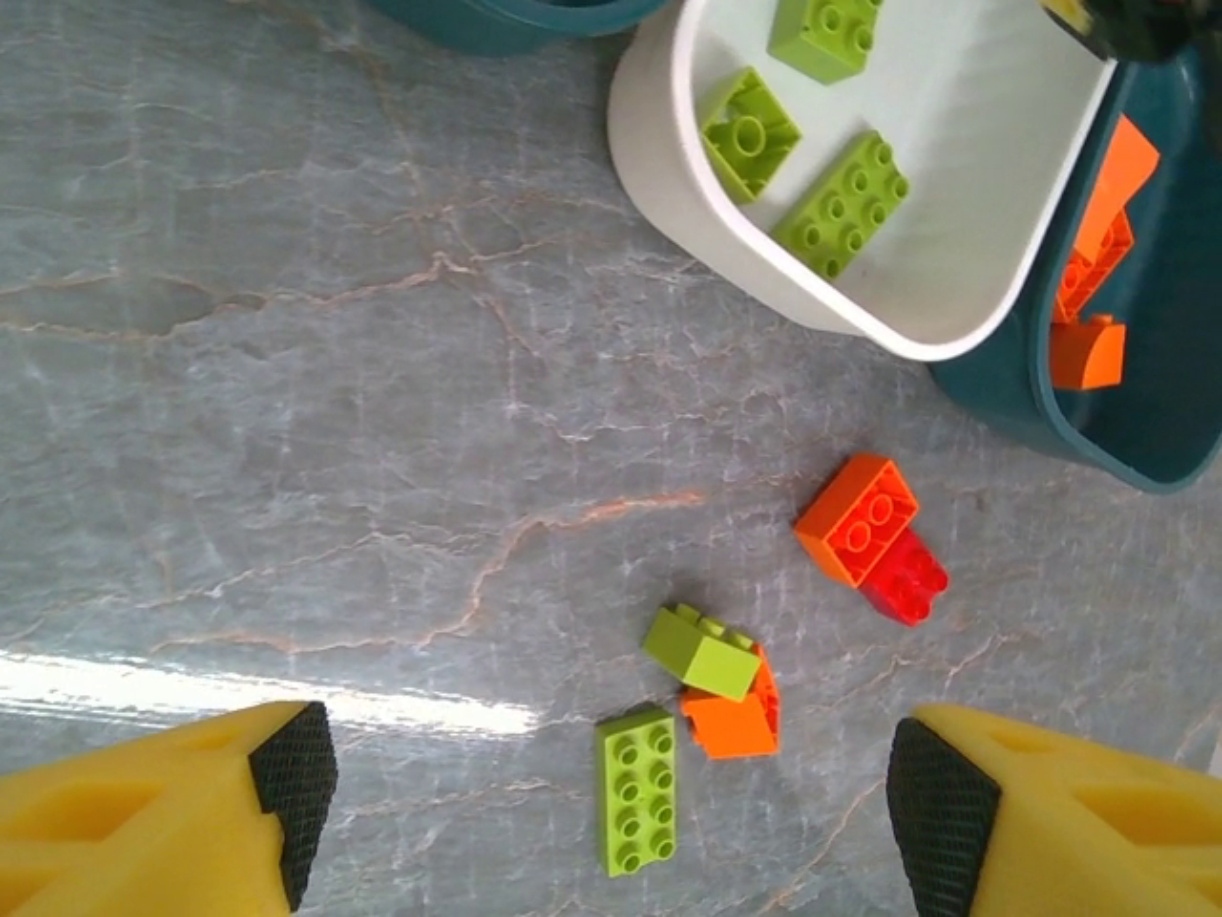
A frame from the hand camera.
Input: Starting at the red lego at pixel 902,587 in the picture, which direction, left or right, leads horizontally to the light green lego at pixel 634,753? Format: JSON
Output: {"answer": "left"}
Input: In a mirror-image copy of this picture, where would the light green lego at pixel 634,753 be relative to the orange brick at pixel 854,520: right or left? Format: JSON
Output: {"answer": "right"}
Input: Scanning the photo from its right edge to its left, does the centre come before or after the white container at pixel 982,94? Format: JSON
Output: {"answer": "after"}
